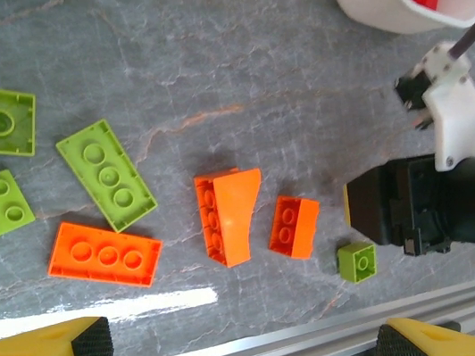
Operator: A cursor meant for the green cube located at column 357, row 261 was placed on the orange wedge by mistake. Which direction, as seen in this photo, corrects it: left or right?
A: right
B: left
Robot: A
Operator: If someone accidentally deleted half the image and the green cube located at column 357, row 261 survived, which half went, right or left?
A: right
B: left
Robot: B
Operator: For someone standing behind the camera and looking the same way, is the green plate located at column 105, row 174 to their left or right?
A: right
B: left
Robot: B
